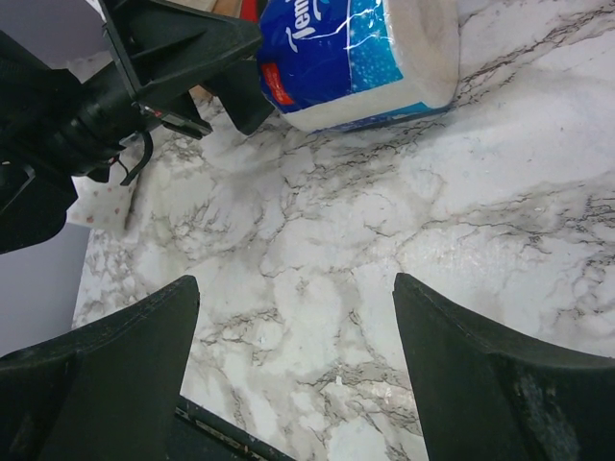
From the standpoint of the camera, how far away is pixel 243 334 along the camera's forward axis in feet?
1.24

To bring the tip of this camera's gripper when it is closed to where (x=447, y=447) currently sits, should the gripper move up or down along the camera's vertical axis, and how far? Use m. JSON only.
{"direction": "down", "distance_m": 0.033}

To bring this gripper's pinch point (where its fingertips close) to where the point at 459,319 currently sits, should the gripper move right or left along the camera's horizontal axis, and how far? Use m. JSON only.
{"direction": "right", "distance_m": 0.044}

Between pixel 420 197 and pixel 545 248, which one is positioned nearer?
pixel 545 248

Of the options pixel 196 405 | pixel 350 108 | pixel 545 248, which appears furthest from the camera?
pixel 196 405

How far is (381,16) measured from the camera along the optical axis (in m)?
0.20

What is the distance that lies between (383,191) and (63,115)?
0.25 meters

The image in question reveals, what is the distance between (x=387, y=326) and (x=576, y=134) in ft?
0.56

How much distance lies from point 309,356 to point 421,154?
0.614ft

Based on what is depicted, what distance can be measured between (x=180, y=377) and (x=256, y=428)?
0.840 ft

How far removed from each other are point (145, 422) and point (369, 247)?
223mm

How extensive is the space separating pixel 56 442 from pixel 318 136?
1.055 feet

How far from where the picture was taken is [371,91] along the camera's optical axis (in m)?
0.23

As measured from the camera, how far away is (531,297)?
0.22m

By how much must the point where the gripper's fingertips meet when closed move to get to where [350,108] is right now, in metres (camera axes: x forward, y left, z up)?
(0.107, -0.033, 0.104)

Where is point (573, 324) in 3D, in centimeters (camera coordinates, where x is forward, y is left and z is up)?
(20.3, -14.3, -5.0)

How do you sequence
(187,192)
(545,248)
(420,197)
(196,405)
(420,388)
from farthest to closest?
(187,192) → (196,405) → (420,197) → (545,248) → (420,388)

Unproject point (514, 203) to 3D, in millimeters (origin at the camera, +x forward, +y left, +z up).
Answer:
(234, -128, 18)

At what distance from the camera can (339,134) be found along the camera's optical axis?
1.114 ft

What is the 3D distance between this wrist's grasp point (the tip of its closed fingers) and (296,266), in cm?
19.8

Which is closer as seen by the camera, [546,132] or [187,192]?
[546,132]

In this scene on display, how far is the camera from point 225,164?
17.77 inches

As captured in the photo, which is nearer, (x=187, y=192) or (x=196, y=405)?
(x=196, y=405)

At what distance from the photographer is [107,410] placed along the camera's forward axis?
8.0 cm

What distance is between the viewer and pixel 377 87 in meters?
0.23

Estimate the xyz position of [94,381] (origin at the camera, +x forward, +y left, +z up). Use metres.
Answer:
(0.076, 0.044, -0.030)

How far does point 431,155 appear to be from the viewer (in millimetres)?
276
